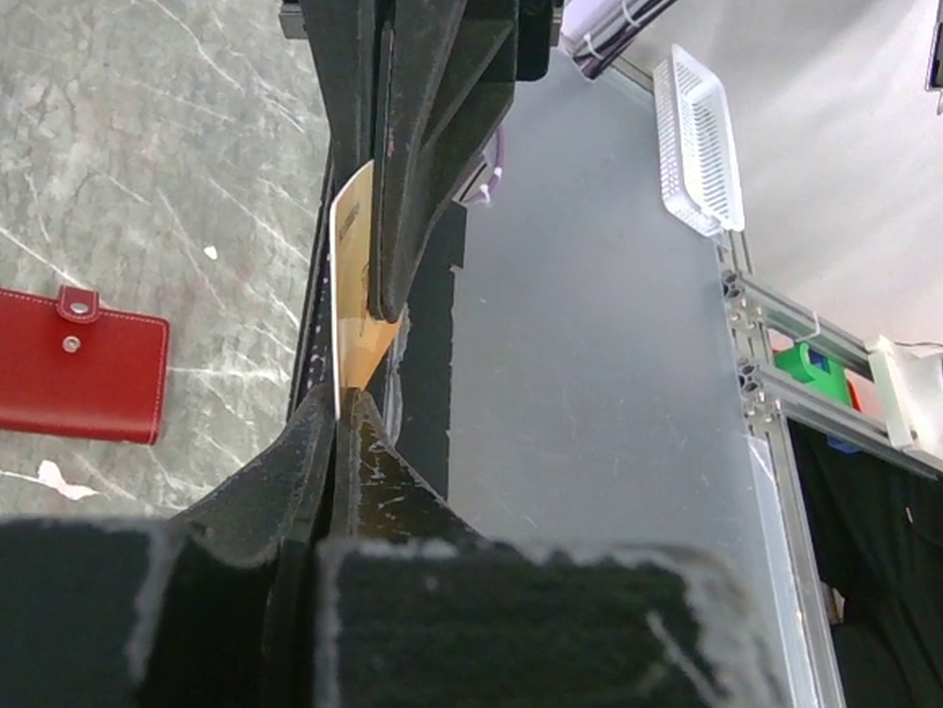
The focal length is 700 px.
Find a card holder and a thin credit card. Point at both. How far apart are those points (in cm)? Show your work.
Card holder: at (62, 358), depth ≈ 38.2 cm
Thin credit card: at (363, 334), depth ≈ 15.0 cm
Difference in the image plane ≈ 16.9 cm
Depth difference = 38.2 − 15.0 = 23.2 cm
Distance = √(difference in the image plane² + depth difference²) = √(16.9² + 23.2²) = 28.7 cm
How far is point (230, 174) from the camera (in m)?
0.509
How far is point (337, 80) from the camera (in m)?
0.150
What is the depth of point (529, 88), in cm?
76.4
